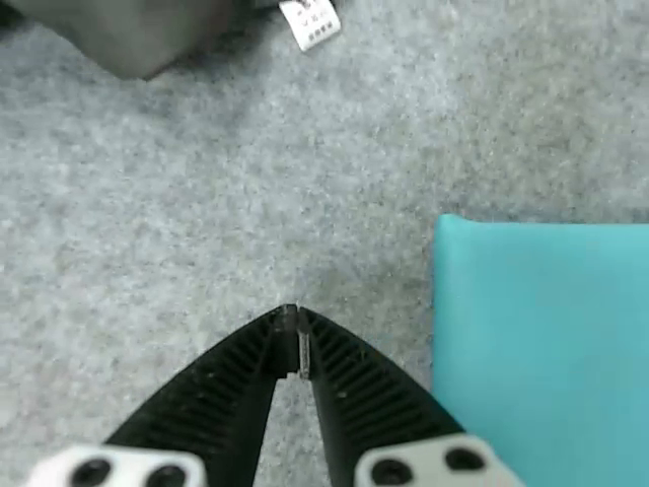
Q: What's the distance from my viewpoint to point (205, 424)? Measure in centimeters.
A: 8.6 centimeters
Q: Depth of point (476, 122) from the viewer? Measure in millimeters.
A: 141 millimeters
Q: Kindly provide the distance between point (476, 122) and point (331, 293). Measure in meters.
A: 0.068 meters
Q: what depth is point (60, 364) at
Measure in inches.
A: 5.4 inches
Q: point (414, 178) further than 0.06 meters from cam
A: Yes
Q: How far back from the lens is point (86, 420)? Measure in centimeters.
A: 13.7 centimeters
